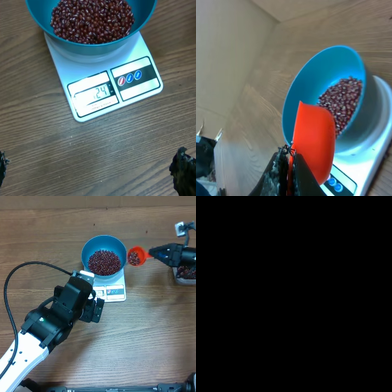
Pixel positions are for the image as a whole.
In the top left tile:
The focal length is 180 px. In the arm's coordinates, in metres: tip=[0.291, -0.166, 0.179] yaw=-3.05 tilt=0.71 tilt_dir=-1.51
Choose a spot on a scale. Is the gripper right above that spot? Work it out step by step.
Scale: at (106, 90)
Spot straight below the gripper: (87, 150)
Gap right in the picture ~ 0.027 m
Gap up in the picture ~ 0.091 m
Picture right, in the arm's axes = (cos(yaw), sin(yaw)) = (cos(-3.05), sin(-3.05)) = (-0.996, -0.091)
Picture up, in the arm's axes = (-sin(yaw), cos(yaw)) = (0.091, -0.996)
Move = gap right * picture right + gap up * picture up = 0.027 * (-0.996, -0.091) + 0.091 * (0.091, -0.996) = (-0.019, -0.093) m
Target = tip + move = (0.291, -0.166) + (-0.019, -0.093) = (0.272, -0.259) m
Length of the move = sqrt((-0.019)**2 + (-0.093)**2) = 0.095 m
Lined up (within 0.02 m)? 0.095 >= 0.02, so no
